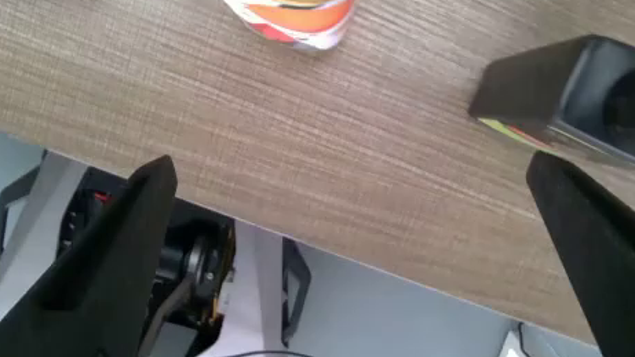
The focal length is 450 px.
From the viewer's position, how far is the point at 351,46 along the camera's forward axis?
0.26 m

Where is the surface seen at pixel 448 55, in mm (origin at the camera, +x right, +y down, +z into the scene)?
(75, -70, 260)

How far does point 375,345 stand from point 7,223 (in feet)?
2.86

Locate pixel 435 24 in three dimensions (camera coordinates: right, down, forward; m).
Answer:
(0.067, -0.088, 0.258)

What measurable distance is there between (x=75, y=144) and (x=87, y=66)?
0.152ft

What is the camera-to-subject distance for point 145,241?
0.10 meters

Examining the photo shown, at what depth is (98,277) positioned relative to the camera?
0.264ft

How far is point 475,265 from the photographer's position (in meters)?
0.28

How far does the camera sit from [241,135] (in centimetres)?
26.7

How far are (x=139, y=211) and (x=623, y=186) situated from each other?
0.939 feet

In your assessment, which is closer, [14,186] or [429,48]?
[429,48]

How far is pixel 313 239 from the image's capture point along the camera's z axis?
0.28m

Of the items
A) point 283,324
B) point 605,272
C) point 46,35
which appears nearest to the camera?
point 605,272

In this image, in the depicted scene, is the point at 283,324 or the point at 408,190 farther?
the point at 283,324

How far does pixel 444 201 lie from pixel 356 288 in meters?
0.82

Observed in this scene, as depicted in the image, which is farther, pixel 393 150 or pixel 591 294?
pixel 393 150

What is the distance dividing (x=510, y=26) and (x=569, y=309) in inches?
7.06

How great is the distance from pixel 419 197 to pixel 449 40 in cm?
9.3

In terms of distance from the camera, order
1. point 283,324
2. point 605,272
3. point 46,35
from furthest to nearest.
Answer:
point 283,324 > point 46,35 > point 605,272

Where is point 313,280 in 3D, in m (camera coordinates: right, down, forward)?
(-0.011, 0.240, 1.046)

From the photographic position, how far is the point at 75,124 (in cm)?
26.6

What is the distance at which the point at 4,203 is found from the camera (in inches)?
37.39

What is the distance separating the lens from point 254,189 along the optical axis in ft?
0.89
